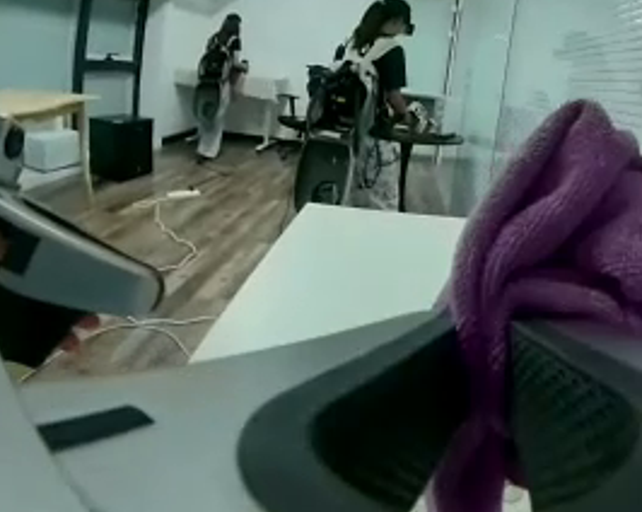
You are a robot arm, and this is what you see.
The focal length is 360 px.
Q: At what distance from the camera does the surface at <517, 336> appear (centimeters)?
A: 9.2 centimeters.
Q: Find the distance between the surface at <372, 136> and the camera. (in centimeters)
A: 187.5 centimeters.
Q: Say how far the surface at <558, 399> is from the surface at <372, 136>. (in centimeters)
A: 192.2 centimeters.
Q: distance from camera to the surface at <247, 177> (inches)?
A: 140.3 inches.
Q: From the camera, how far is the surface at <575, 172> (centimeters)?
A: 8.2 centimeters.
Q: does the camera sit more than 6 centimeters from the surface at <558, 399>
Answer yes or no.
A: Yes.
